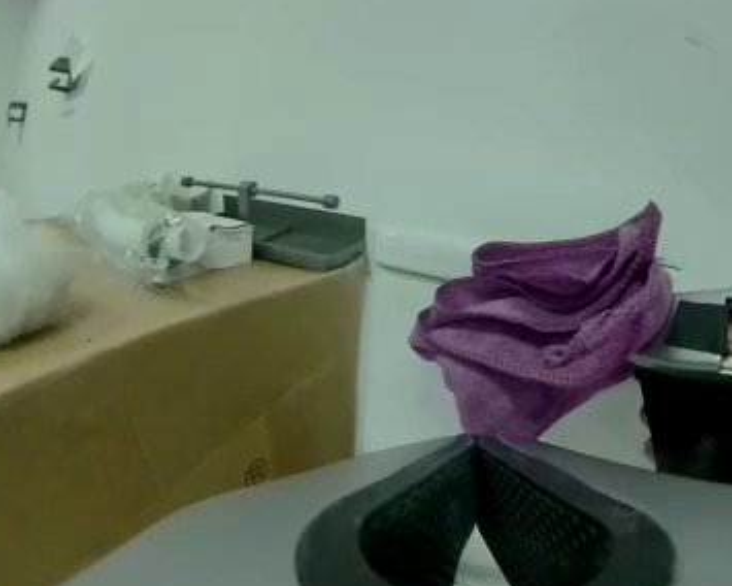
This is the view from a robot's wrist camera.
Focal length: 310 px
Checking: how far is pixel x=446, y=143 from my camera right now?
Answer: 0.377 meters
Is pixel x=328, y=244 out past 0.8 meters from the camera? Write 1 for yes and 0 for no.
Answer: 0
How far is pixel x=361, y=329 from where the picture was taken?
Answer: 0.497 meters
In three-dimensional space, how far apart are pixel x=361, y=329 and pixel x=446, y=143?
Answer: 0.300 meters
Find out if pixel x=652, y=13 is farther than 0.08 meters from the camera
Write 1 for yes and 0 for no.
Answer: 1
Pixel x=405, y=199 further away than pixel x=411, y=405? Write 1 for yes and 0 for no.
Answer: 1
